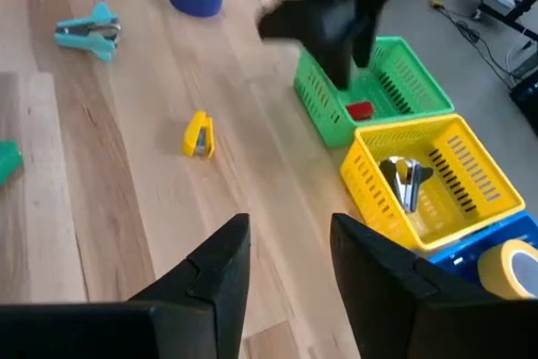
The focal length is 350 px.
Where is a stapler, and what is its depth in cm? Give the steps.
Position in the image: (88, 33)
Endpoints: (69, 19), (119, 37)
Size in the image = sqrt((119 - 69)^2 + (37 - 19)^2) = 53 px
Real size ≈ 4.9 cm
Distance from the camera = focal length * real size / size in the image = 350 * 4.9 / 53 = 32.4 cm
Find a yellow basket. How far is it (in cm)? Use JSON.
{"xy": [470, 197], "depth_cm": 35.8}
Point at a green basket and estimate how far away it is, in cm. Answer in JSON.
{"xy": [396, 83], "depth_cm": 41.6}
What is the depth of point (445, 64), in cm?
243.3
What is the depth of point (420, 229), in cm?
33.6
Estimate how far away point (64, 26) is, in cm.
30.3
